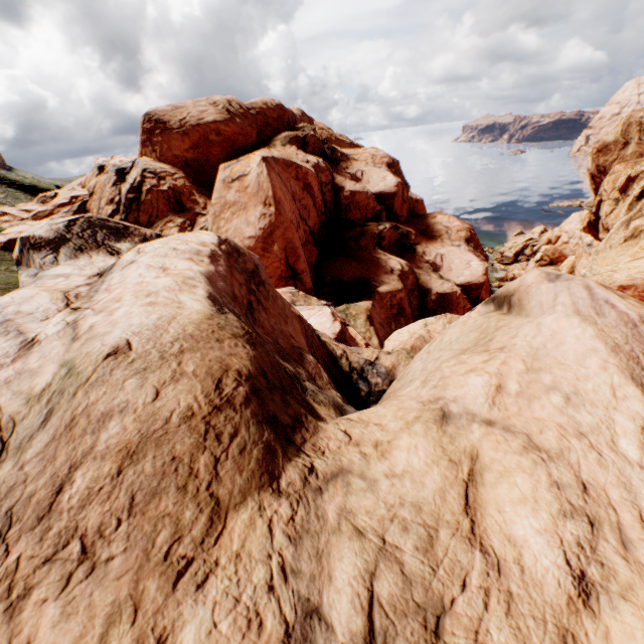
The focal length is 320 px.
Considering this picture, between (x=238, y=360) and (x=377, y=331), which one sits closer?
(x=238, y=360)

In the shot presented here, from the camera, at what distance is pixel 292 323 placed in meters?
3.53

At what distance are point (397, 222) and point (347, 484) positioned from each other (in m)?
46.2

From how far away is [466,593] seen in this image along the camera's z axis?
0.97 meters

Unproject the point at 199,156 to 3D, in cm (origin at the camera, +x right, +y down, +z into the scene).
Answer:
(-1340, -1814, 3528)

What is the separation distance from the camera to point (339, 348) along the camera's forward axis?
5215 millimetres

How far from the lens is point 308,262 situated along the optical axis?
30.3 metres

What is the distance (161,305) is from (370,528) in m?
1.30

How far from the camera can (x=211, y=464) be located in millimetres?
1053

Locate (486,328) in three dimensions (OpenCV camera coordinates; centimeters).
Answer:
(119, 5, 233)

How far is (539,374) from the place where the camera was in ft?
5.56

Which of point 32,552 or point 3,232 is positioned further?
point 3,232

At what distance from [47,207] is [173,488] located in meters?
49.1

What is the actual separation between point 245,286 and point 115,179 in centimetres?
3871

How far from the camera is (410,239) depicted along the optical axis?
39.7 metres

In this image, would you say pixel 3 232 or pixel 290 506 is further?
pixel 3 232

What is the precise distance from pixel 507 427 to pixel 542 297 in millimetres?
1058

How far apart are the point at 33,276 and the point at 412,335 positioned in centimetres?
465

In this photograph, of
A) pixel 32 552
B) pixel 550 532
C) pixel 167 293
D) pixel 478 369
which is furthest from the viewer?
pixel 478 369

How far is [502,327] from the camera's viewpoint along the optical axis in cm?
216

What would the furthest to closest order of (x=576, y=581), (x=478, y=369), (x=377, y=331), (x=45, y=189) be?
(x=45, y=189) > (x=377, y=331) > (x=478, y=369) > (x=576, y=581)

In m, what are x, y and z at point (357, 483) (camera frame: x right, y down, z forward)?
(0.14, 0.62, 1.23)

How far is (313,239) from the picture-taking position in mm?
34938
